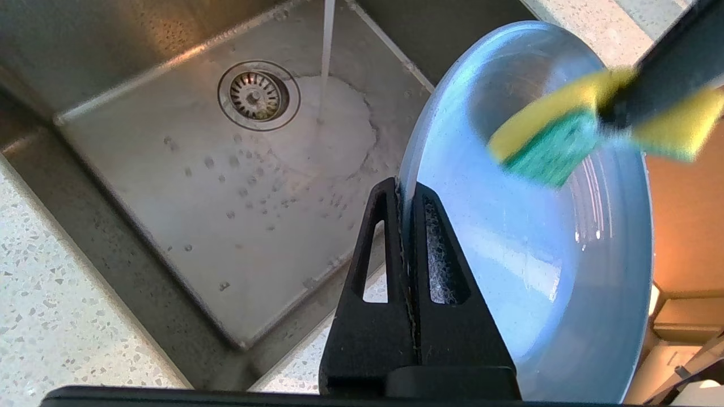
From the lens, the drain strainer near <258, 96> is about 58.5 cm away.
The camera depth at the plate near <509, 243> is 19.0 cm.
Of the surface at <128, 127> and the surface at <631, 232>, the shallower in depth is the surface at <631, 232>.
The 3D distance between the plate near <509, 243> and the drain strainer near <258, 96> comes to 50.0 cm.
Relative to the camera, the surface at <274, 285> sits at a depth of 49.5 cm.
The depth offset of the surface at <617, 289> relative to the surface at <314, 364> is -4.8 cm.
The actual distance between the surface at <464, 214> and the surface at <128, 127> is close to 51.9 cm.
